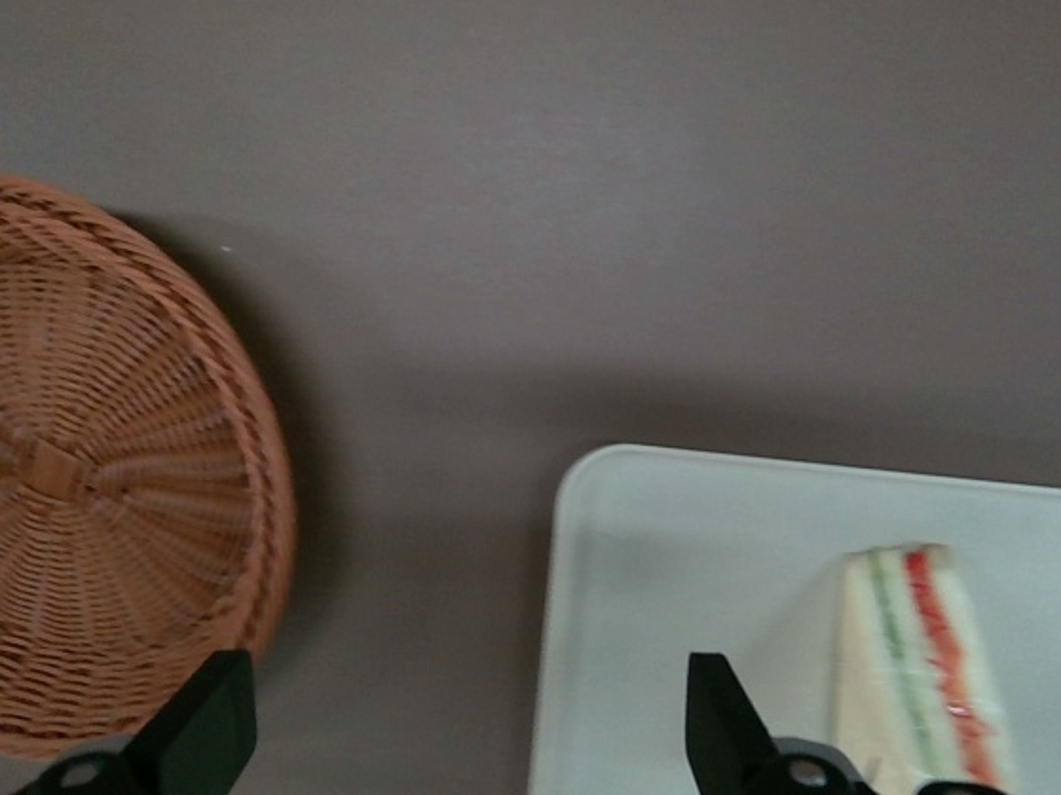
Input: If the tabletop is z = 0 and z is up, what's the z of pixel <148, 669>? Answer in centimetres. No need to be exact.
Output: 2
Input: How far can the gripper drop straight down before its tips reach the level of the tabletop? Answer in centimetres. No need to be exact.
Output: 22
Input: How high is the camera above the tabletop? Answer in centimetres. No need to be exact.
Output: 36
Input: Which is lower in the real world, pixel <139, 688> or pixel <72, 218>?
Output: pixel <139, 688>
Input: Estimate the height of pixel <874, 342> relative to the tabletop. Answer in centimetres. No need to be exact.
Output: 0
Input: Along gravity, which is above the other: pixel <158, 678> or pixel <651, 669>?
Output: pixel <158, 678>
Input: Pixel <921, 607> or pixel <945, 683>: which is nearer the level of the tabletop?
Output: pixel <921, 607>
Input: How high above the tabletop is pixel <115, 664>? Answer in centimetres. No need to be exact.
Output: 2
